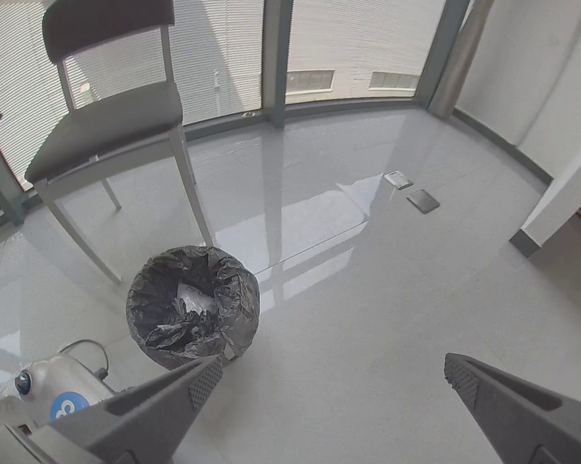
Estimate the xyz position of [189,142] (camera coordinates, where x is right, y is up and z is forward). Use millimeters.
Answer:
(-549, 476, 1207)

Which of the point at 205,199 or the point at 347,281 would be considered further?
the point at 205,199

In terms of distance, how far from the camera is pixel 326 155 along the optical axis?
3.810 ft

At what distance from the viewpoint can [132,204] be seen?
2.964ft

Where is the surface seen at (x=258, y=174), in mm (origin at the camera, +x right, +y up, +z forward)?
(-146, 255, 1039)

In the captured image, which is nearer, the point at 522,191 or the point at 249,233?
the point at 249,233

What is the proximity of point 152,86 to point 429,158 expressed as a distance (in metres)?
1.393

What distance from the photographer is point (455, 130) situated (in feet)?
5.216

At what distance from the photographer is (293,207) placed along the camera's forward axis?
91.3 centimetres

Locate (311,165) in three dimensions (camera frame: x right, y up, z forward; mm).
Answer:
(96, 313, 1093)

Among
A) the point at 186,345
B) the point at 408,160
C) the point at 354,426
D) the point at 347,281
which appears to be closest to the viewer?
the point at 186,345

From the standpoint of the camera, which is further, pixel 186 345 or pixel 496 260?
pixel 496 260

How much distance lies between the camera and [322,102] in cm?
146.8

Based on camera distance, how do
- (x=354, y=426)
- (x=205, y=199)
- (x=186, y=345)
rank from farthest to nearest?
1. (x=205, y=199)
2. (x=354, y=426)
3. (x=186, y=345)

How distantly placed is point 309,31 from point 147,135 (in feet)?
3.999

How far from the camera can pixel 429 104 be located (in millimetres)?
1751

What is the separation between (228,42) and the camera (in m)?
1.002

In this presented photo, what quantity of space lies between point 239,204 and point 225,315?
0.587 meters

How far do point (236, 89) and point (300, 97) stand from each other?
16.93 inches

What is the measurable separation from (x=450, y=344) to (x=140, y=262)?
3.383ft

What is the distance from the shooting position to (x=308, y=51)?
1.201m

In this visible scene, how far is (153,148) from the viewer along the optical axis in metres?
0.469

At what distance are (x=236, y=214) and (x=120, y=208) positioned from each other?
505 millimetres
